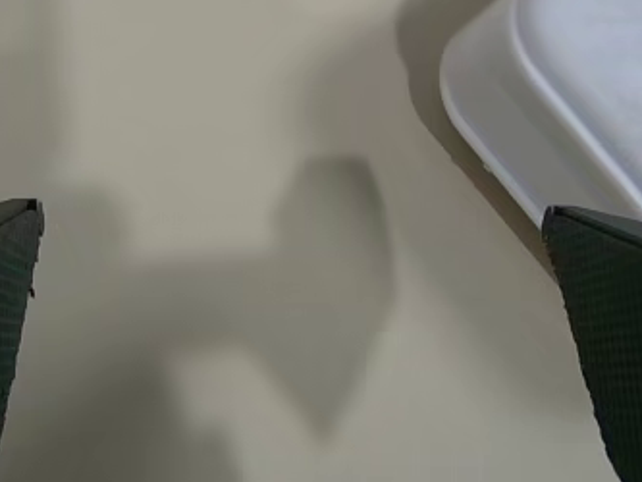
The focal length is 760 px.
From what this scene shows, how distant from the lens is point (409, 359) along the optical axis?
0.149 meters

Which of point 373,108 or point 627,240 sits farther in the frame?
point 373,108

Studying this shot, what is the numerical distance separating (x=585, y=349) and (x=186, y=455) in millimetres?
67

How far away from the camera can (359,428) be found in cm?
14.2

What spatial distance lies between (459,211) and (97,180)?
0.242 feet

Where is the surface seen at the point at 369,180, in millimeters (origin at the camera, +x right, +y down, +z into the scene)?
(9, -12, 155)

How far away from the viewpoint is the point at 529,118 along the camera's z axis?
13.6 cm

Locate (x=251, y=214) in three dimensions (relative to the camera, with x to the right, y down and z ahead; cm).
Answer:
(-1.3, -0.5, 14.4)

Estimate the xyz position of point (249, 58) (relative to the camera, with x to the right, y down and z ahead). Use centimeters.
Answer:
(-1.4, -3.7, 15.0)

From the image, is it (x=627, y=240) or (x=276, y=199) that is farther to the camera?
(x=276, y=199)

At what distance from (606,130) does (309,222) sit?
55 mm

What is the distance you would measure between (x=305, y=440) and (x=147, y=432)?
0.029 metres

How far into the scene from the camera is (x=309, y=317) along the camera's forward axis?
0.144m

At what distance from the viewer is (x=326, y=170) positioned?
15.2 centimetres

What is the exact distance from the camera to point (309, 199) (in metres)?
0.149

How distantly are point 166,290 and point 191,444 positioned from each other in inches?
1.05

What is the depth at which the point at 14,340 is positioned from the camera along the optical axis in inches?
3.60

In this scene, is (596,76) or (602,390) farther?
(596,76)

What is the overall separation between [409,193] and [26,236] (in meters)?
0.084

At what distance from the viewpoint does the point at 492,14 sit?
139 millimetres

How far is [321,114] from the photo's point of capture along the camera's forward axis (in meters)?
0.154
